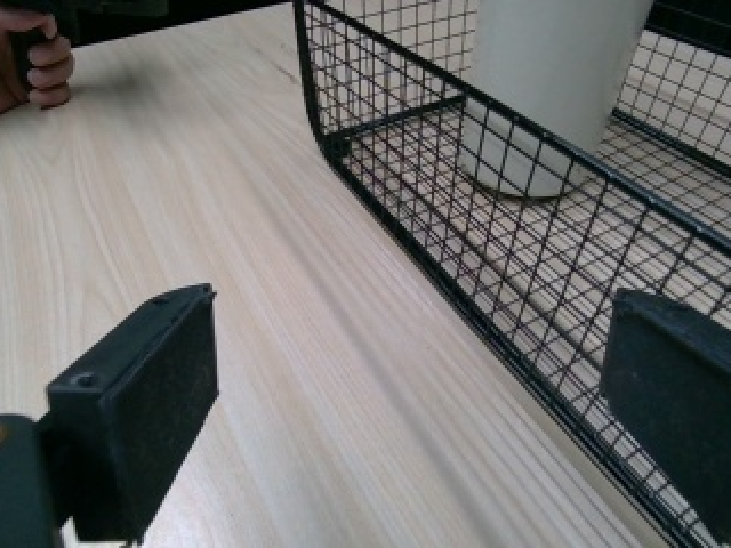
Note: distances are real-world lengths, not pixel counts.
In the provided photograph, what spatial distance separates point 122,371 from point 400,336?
17.1 centimetres

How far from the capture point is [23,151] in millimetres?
352

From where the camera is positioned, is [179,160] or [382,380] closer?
[382,380]

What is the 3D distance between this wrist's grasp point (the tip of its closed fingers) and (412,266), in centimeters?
15.0

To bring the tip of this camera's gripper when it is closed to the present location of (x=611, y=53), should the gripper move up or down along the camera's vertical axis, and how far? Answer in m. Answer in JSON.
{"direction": "up", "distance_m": 0.109}

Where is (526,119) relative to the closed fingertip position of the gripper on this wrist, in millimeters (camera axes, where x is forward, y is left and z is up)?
(43, -43, 55)

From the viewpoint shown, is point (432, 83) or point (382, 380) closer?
point (382, 380)

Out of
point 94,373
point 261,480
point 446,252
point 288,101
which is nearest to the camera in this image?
point 94,373

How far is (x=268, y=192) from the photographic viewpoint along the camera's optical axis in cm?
31.0

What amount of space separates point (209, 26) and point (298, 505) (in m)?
0.515

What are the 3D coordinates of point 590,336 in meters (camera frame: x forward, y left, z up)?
(0.225, -0.102, -0.028)

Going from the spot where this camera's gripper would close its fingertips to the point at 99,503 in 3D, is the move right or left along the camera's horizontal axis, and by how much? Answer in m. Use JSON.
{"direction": "left", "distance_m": 0.044}

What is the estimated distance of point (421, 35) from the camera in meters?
0.494

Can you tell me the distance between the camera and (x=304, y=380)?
8.40 inches

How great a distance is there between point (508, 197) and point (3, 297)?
28.1cm

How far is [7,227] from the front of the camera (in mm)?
291

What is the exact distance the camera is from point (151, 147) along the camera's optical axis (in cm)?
35.1

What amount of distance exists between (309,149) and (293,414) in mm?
202

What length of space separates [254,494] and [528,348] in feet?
0.424

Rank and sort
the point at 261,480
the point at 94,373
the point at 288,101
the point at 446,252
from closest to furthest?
the point at 94,373
the point at 261,480
the point at 446,252
the point at 288,101

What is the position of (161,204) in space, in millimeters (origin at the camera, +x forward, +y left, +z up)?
(303, 126, 43)

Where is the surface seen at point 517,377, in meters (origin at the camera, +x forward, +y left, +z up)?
(0.211, -0.064, -0.044)

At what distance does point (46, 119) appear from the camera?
0.385 m

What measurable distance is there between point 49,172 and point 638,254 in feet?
1.211

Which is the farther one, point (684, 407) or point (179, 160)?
point (179, 160)

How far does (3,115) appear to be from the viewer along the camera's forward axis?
391mm

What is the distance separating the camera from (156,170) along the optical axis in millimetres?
330
